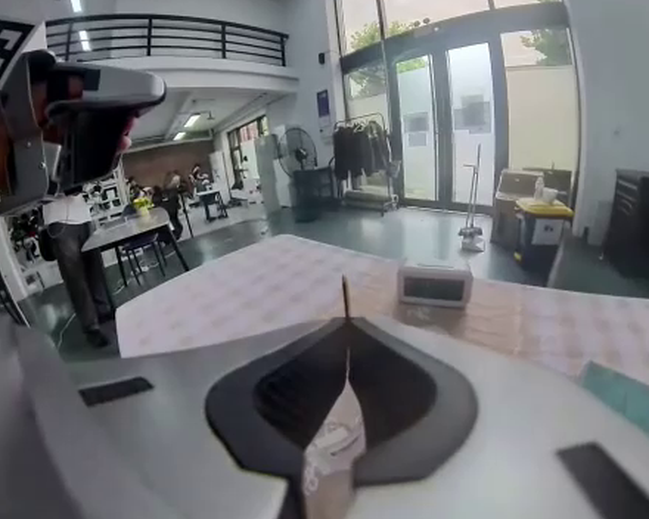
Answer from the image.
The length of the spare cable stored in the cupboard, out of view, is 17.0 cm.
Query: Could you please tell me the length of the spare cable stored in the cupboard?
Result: 17.0 cm
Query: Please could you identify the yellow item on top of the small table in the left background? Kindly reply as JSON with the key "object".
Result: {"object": "flowers"}
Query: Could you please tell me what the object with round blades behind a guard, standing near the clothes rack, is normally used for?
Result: Moving air to cool people
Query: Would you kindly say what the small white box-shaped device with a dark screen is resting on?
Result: The table with the checked cloth
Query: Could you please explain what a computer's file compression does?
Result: It encodes data so that files take up less storage space.
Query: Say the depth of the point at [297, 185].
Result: 3.94 meters
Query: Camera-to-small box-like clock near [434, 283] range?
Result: 0.37 meters
